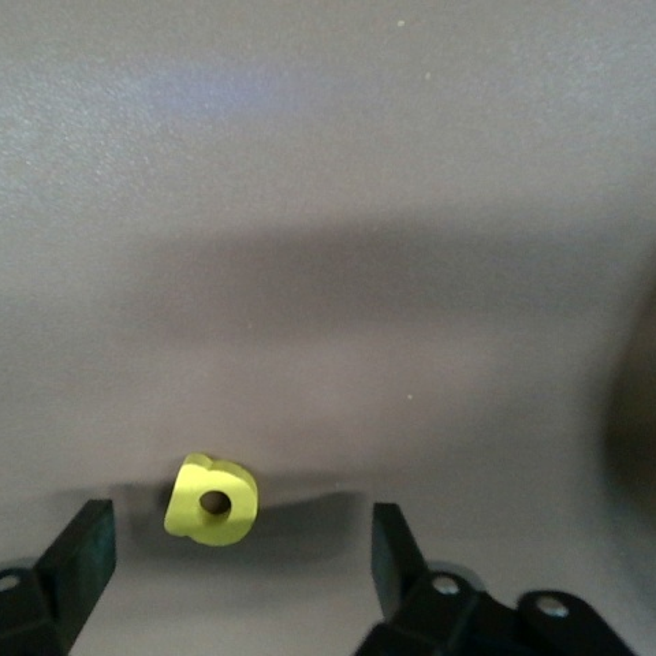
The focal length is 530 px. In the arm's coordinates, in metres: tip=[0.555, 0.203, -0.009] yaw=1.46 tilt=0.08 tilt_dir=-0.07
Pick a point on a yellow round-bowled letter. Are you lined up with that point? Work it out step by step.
Yellow round-bowled letter: at (212, 502)
Where the gripper would land: (247, 522)
Error right in the image: about -0.011 m
Error up in the image: about 0.008 m
Image right, in the arm's axes = (cos(yaw), sin(yaw)) = (cos(1.46), sin(1.46)) = (0.111, 0.994)
Image up, in the arm's axes = (-sin(yaw), cos(yaw)) = (-0.994, 0.111)
Move = error right * image right + error up * image up = -0.011 * (0.111, 0.994) + 0.008 * (-0.994, 0.111) = (-0.009, -0.010) m
New position = tip + move = (0.555, 0.203) + (-0.009, -0.010) = (0.546, 0.193) m
Length of the move = sqrt((-0.009)^2 + (-0.010)^2) = 0.013 m
Lined up (within 0.02 m)? 0.013 < 0.02, so yes
